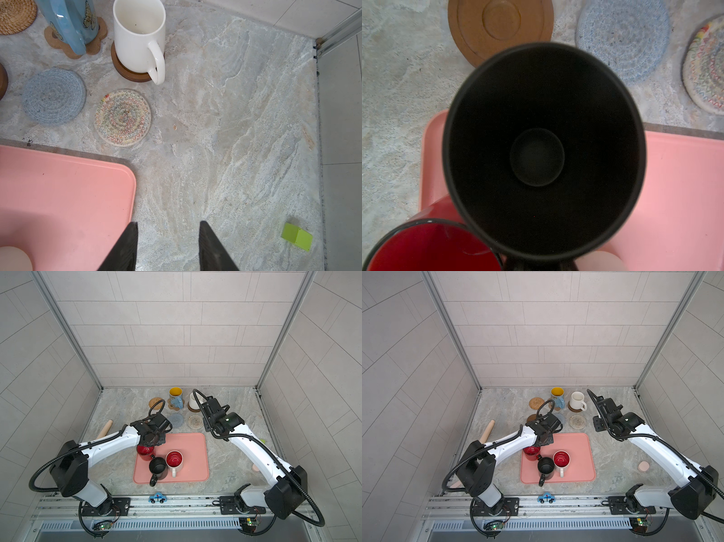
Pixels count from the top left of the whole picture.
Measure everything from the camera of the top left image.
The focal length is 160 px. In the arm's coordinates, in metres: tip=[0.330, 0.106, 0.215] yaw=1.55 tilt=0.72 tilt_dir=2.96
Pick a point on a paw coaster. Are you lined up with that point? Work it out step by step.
Paw coaster: at (54, 41)
Spot straight below the gripper: (148, 199)
Error right in the picture: about -0.187 m
Error up in the picture: about 0.281 m
Picture right, in the arm's axes = (cos(yaw), sin(yaw)) = (cos(1.55), sin(1.55)) = (0.021, 1.000)
Picture up, in the arm's axes = (-sin(yaw), cos(yaw)) = (-1.000, 0.021)
Move = error right * picture right + error up * picture up = -0.187 * (0.021, 1.000) + 0.281 * (-1.000, 0.021) = (-0.285, -0.181) m
Target = tip + move = (0.330, 0.106) + (-0.285, -0.181) = (0.045, -0.075) m
Distance to move = sqrt((-0.285)^2 + (-0.181)^2) = 0.338 m
Lined up (within 0.02 m)? 0.338 >= 0.02, so no
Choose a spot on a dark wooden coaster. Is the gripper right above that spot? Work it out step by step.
Dark wooden coaster: at (127, 73)
Spot straight below the gripper: (148, 199)
Error right in the picture: about -0.046 m
Error up in the picture: about 0.226 m
Picture right, in the arm's axes = (cos(yaw), sin(yaw)) = (cos(1.55), sin(1.55)) = (0.021, 1.000)
Picture up, in the arm's axes = (-sin(yaw), cos(yaw)) = (-1.000, 0.021)
Move = error right * picture right + error up * picture up = -0.046 * (0.021, 1.000) + 0.226 * (-1.000, 0.021) = (-0.227, -0.041) m
Target = tip + move = (0.330, 0.106) + (-0.227, -0.041) = (0.103, 0.065) m
Distance to move = sqrt((-0.227)^2 + (-0.041)^2) = 0.231 m
Lined up (within 0.02 m)? 0.231 >= 0.02, so no
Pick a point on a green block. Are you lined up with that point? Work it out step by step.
Green block: at (296, 237)
Spot straight below the gripper: (148, 199)
Error right in the picture: about 0.270 m
Error up in the picture: about -0.065 m
Picture right, in the arm's axes = (cos(yaw), sin(yaw)) = (cos(1.55), sin(1.55)) = (0.021, 1.000)
Picture up, in the arm's axes = (-sin(yaw), cos(yaw)) = (-1.000, 0.021)
Move = error right * picture right + error up * picture up = 0.270 * (0.021, 1.000) + (-0.065) * (-1.000, 0.021) = (0.071, 0.269) m
Target = tip + move = (0.330, 0.106) + (0.071, 0.269) = (0.401, 0.375) m
Distance to move = sqrt(0.071^2 + 0.269^2) = 0.278 m
Lined up (within 0.02 m)? 0.278 >= 0.02, so no
